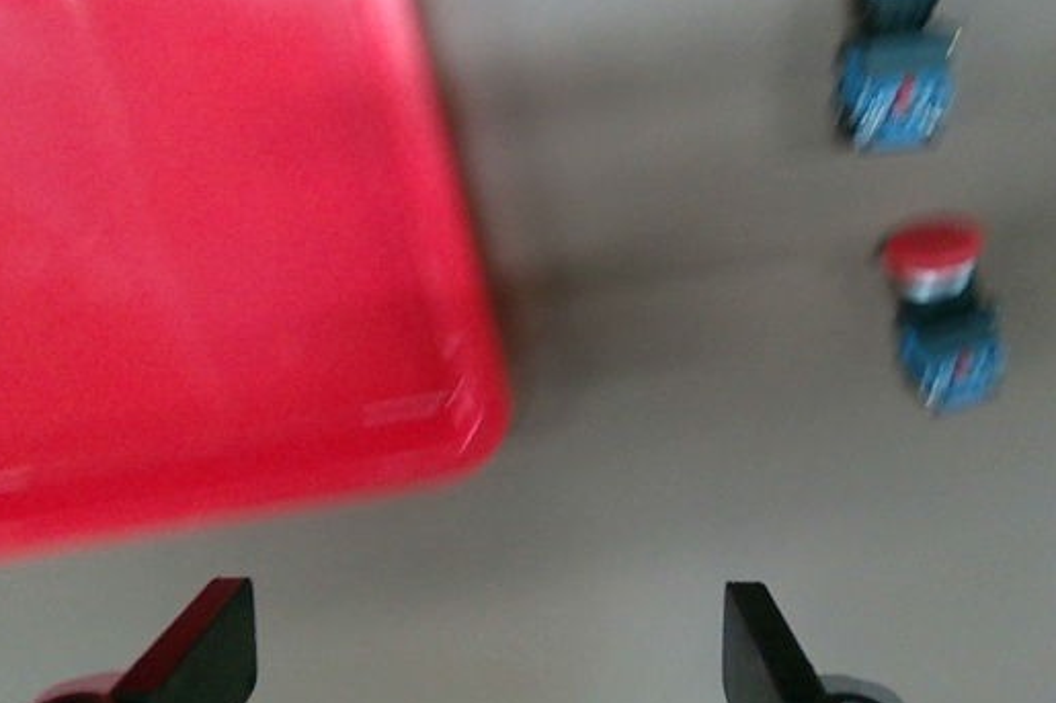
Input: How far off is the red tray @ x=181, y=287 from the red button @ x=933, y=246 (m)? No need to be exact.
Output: About 0.33 metres.
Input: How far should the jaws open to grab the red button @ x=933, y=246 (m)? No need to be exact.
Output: Just about 0.04 metres.
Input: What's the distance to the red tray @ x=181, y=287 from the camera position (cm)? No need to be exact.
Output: It's roughly 35 centimetres from the lens.
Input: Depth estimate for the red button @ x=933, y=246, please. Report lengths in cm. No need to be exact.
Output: Roughly 33 centimetres from the viewpoint.
